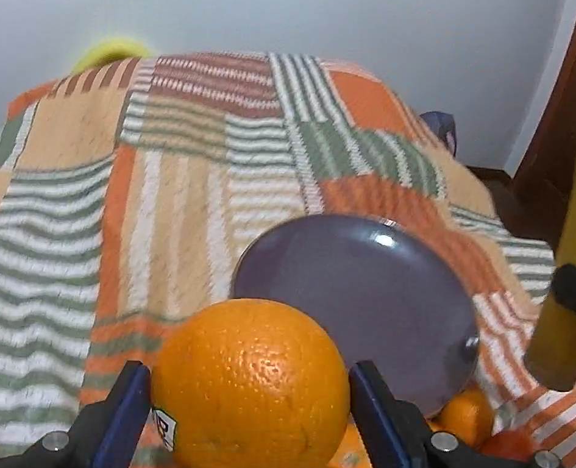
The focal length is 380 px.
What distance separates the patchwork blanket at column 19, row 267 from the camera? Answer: ~0.240 m
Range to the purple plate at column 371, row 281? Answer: ~0.298 m
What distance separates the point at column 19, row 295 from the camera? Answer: ~0.225 m
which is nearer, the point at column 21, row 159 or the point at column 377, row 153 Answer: the point at column 21, row 159
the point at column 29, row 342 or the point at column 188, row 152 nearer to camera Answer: the point at column 29, row 342
